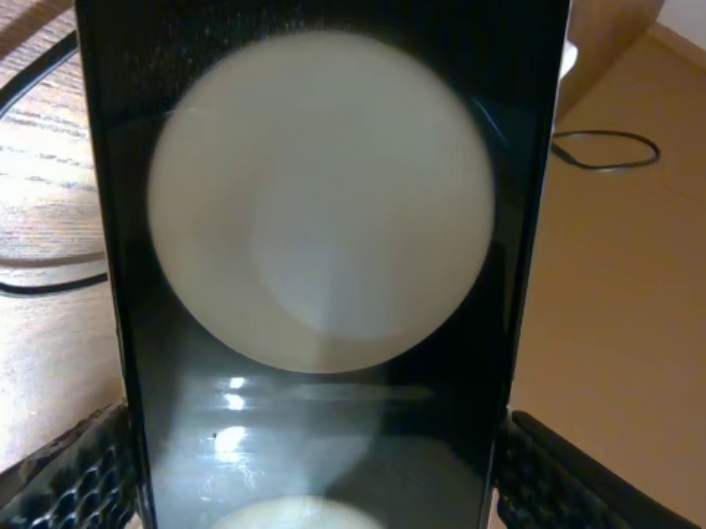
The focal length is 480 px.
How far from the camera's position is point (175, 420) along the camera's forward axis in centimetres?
8.6

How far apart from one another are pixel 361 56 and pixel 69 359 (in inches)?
10.46

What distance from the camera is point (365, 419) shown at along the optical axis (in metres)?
0.089

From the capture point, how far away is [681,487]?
2.415 ft

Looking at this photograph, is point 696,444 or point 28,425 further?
point 696,444

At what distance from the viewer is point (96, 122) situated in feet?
0.232

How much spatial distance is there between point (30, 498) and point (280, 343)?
0.134 ft

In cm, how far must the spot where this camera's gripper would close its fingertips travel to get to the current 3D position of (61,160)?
13.9

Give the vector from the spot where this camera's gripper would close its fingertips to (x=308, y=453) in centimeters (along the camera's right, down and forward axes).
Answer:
(-0.2, 0.2, -0.4)

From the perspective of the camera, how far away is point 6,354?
22.0 centimetres

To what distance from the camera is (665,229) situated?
29.48 inches

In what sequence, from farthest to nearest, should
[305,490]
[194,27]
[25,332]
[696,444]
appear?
[696,444] > [25,332] > [305,490] > [194,27]

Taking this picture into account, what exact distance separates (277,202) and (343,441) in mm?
47

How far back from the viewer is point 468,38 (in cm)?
7.2

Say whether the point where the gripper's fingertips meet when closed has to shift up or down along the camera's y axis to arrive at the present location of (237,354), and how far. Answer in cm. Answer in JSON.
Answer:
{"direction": "up", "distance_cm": 1.8}

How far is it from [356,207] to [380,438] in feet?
0.147

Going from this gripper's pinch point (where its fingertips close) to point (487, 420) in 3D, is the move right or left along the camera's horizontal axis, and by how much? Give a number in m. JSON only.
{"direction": "right", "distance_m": 0.032}

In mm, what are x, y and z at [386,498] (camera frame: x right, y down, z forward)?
(7, 47, 96)

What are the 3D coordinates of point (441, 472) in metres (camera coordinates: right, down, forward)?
(0.017, 0.041, 0.095)

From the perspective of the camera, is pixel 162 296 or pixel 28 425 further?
pixel 28 425

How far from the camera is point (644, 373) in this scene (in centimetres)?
75.6

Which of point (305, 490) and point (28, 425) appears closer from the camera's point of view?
point (305, 490)

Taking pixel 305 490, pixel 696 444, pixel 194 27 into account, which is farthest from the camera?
pixel 696 444

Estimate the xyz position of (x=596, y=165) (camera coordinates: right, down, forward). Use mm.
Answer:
(393, -161, 792)

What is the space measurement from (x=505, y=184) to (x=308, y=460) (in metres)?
0.062

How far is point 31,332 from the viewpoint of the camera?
22.1 cm

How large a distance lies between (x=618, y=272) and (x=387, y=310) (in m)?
0.803
